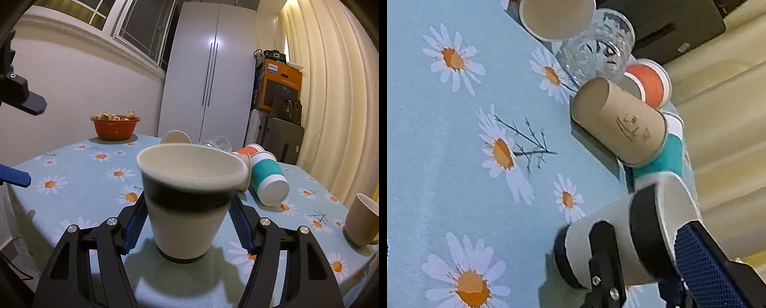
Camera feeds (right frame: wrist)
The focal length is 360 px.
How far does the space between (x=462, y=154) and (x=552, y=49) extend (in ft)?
0.67

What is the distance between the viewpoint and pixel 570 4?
0.33 metres

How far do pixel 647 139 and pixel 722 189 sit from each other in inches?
34.45

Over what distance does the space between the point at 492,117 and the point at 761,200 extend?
0.97 metres

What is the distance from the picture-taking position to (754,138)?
3.717ft

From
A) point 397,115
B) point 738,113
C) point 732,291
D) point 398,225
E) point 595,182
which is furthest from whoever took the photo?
point 738,113

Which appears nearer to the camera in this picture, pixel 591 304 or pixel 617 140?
pixel 591 304

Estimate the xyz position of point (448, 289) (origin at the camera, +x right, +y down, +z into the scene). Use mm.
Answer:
(-64, 71, 170)

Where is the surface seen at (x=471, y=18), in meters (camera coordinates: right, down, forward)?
(-0.085, -0.111, 0.273)

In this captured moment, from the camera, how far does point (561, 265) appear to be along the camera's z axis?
0.25 metres

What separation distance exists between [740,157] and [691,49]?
0.51m

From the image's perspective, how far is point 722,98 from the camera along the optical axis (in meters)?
1.26

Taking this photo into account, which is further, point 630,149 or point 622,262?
point 630,149

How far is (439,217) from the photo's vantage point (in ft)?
0.60

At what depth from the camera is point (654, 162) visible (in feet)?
1.29

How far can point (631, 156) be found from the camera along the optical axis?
37.4cm

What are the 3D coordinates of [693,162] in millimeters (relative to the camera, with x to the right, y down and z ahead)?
(418, 34, 1246)

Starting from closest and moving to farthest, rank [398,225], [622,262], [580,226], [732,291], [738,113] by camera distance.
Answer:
[732,291] → [398,225] → [622,262] → [580,226] → [738,113]

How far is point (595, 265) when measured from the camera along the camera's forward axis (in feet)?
0.68

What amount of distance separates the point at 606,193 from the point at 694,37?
1.18 m

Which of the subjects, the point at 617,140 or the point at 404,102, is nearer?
the point at 404,102

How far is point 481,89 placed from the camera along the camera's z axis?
9.95 inches

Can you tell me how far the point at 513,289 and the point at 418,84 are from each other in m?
0.14
